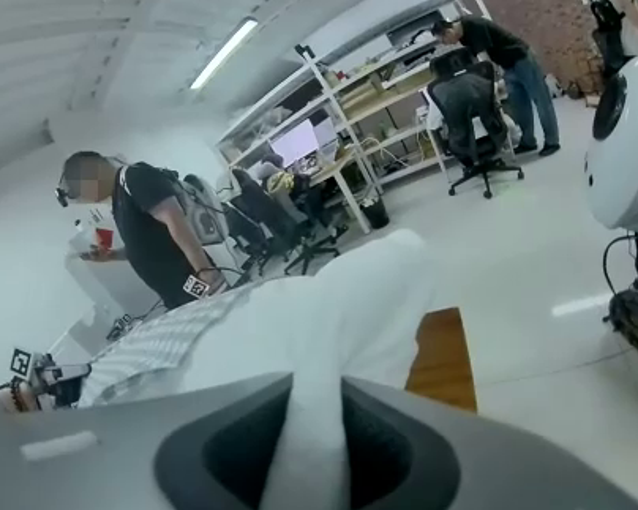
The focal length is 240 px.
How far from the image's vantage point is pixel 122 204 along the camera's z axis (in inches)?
34.66

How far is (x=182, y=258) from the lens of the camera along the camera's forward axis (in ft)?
3.20

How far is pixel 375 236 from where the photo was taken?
2046 mm

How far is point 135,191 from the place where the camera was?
2.864ft

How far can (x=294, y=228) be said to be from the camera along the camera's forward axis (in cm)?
200.1

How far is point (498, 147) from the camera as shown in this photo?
1.51m

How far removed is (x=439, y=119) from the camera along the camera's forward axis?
5.548 ft

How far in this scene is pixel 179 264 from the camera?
0.97m
